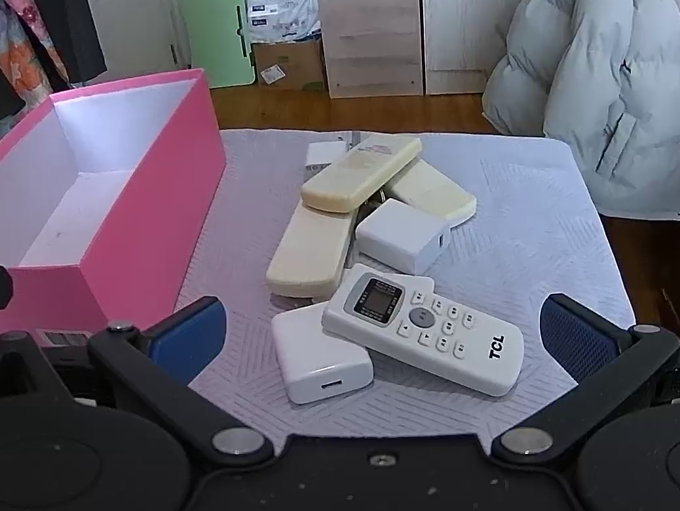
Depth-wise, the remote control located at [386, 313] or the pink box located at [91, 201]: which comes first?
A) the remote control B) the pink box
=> A
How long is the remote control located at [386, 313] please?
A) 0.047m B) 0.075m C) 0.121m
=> C
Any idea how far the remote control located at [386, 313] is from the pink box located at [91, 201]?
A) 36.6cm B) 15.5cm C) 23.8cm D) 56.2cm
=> A
